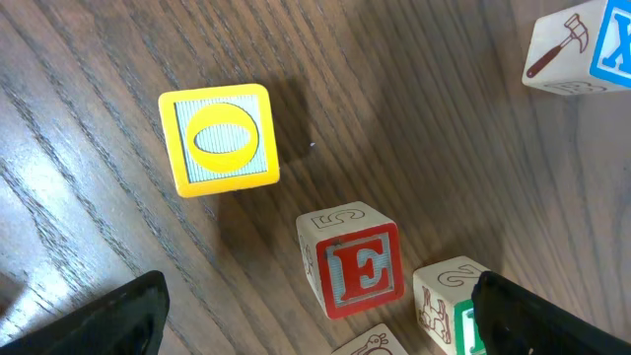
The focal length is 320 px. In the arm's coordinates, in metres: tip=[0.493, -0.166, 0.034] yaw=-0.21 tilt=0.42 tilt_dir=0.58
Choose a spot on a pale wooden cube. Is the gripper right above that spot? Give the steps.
Pale wooden cube: pixel (446, 280)
Going straight down, the gripper lands at: (287, 243)
Error right in the image ≈ 0.067 m
Error up in the image ≈ -0.017 m
Image right, in the arm's axes = (cos(yaw), sin(yaw)) = (cos(-0.21), sin(-0.21)) = (0.978, -0.208)
Image up, in the arm's axes = (-sin(yaw), cos(yaw)) = (0.208, 0.978)
Move = error right * image right + error up * image up = 0.067 * (0.978, -0.208) + (-0.017) * (0.208, 0.978) = (0.062, -0.031) m
New position = tip + move = (0.493, -0.166) + (0.062, -0.031) = (0.555, -0.197) m
Distance to move = sqrt(0.062^2 + (-0.031)^2) = 0.069 m
Lined up (within 0.02 m)? 0.069 >= 0.02, so no
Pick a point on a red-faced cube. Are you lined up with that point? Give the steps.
Red-faced cube: pixel (347, 235)
Going straight down, the gripper lands at: (287, 243)
Error right in the image ≈ 0.014 m
Error up in the image ≈ 0.012 m
Image right, in the arm's axes = (cos(yaw), sin(yaw)) = (cos(-0.21), sin(-0.21)) = (0.978, -0.208)
Image up, in the arm's axes = (-sin(yaw), cos(yaw)) = (0.208, 0.978)
Move = error right * image right + error up * image up = 0.014 * (0.978, -0.208) + 0.012 * (0.208, 0.978) = (0.016, 0.009) m
New position = tip + move = (0.493, -0.166) + (0.016, 0.009) = (0.509, -0.157) m
Distance to move = sqrt(0.016^2 + 0.009^2) = 0.018 m
Lined up (within 0.02 m)? 0.018 < 0.02, so yes
